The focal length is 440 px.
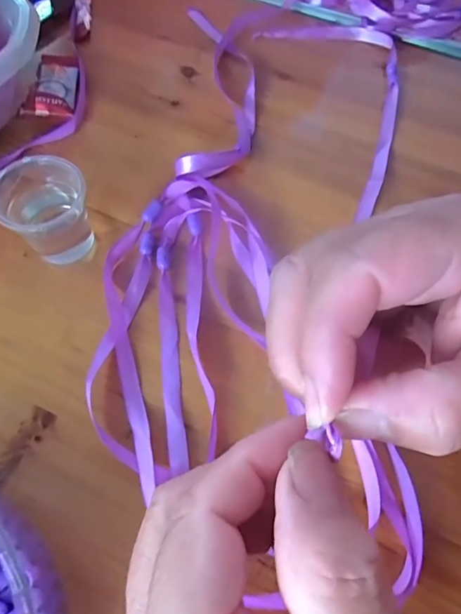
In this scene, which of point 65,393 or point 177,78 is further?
point 177,78

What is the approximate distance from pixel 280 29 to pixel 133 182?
208mm

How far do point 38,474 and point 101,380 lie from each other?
0.182 ft

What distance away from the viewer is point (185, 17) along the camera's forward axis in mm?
404

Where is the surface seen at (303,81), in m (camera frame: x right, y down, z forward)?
(0.060, -0.185, 0.366)

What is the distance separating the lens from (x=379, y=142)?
327mm

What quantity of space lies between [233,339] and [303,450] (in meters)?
0.147

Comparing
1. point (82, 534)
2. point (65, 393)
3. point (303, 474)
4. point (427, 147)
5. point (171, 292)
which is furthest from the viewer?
point (427, 147)

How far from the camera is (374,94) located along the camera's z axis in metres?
0.355

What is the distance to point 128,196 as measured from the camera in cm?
30.6

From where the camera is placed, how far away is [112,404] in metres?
0.239

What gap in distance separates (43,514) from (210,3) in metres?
0.435

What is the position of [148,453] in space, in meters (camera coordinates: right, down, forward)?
(-0.041, 0.074, 0.222)

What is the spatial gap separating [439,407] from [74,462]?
187 millimetres

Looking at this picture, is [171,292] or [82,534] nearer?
[82,534]

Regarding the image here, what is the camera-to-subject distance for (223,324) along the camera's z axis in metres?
0.262

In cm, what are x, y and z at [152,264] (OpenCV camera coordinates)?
(-4.9, -2.7, 27.9)

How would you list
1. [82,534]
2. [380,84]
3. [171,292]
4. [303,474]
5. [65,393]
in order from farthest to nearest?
[380,84] → [171,292] → [65,393] → [82,534] → [303,474]

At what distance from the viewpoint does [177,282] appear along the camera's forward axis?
27.8 centimetres

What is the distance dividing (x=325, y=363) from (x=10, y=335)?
0.216 m

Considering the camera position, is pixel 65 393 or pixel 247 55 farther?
pixel 247 55

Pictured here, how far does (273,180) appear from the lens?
1.031ft

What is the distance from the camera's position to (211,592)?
0.300 feet
